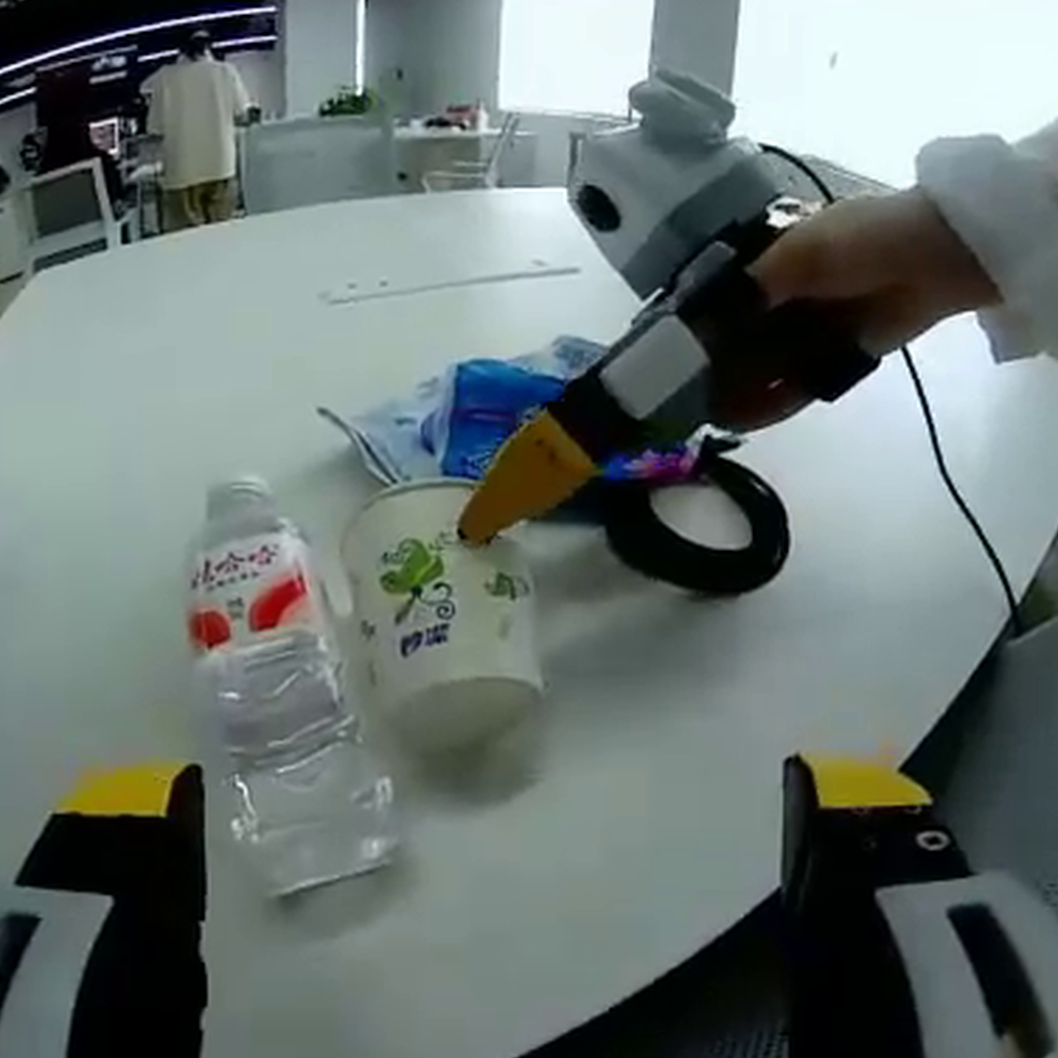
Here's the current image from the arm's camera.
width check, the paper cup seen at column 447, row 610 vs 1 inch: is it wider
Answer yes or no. Yes
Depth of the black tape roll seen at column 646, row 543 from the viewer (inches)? 10.9 inches
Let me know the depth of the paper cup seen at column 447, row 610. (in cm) 18.2 centimeters
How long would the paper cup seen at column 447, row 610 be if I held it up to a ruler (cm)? 9.2 centimeters
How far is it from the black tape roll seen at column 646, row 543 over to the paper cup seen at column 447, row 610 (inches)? 5.1 inches
